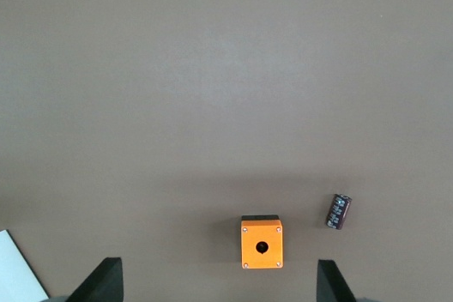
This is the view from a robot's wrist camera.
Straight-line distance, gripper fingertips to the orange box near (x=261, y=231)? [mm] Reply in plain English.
Close to 422 mm.
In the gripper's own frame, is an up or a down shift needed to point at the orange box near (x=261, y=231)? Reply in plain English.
Shift down.
